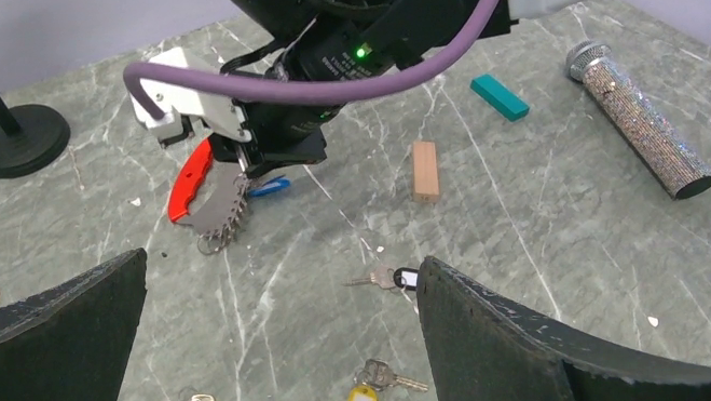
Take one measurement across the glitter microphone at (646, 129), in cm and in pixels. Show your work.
Physical size ≈ 22.2 cm
Edge pixels: (576, 47), (699, 192)
Size in the image = sqrt((699 - 576)^2 + (192 - 47)^2) = 190 px
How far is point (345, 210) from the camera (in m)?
0.484
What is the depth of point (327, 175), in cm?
51.3
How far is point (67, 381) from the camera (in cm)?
9.9
